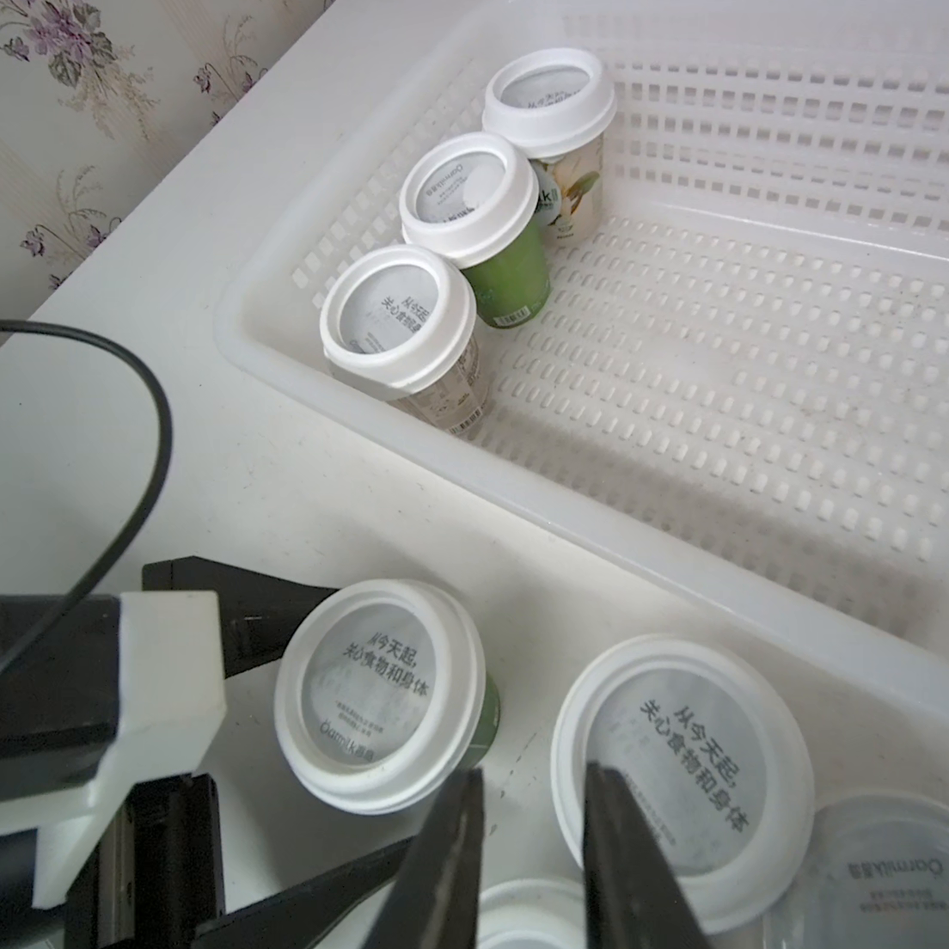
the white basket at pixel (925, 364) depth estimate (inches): 10.8
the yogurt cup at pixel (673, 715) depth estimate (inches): 6.9
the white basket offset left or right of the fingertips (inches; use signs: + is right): 7.5
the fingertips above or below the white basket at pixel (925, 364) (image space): below
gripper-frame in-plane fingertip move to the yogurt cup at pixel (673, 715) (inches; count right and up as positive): [1.8, -2.1]
